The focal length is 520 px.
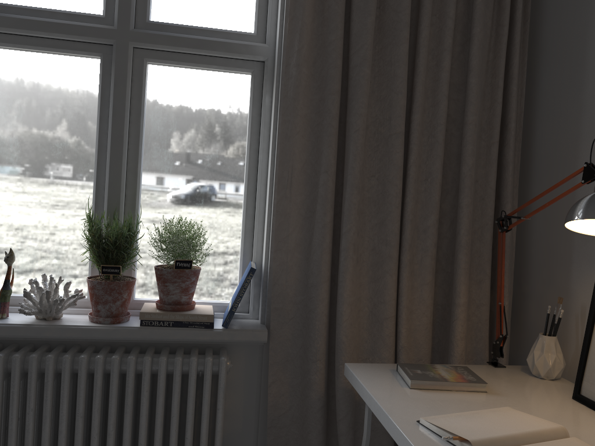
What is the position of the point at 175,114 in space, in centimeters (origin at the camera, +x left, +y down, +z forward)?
(43, -38, 184)

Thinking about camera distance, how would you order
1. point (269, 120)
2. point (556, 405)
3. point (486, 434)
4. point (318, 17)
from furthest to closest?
point (269, 120) > point (318, 17) > point (556, 405) > point (486, 434)

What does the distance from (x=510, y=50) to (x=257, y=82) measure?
2.93 ft

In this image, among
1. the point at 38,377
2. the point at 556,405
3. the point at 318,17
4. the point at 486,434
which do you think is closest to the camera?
the point at 486,434

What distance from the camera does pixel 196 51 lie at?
5.90 feet

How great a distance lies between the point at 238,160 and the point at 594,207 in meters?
1.16

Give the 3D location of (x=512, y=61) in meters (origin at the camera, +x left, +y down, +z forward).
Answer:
(-0.74, -0.55, 1.77)

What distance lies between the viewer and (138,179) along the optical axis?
180 centimetres

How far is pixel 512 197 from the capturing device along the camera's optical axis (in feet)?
5.78

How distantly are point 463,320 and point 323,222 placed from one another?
56 centimetres

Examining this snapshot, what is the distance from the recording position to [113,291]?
1.64 metres

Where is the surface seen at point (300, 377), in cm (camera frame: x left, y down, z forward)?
(-1, 52, 172)

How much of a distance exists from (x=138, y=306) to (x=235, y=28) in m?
1.05

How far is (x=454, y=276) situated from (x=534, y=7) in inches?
40.0

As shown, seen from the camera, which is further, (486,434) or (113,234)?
(113,234)

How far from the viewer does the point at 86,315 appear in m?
1.75

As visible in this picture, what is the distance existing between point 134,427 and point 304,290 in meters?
0.71

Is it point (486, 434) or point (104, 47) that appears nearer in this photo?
point (486, 434)

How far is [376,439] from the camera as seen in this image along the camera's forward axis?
1.70m

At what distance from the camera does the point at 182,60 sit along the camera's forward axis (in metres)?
1.81

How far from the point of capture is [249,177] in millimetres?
1862

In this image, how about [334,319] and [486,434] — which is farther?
[334,319]

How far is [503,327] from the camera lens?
1.74 metres
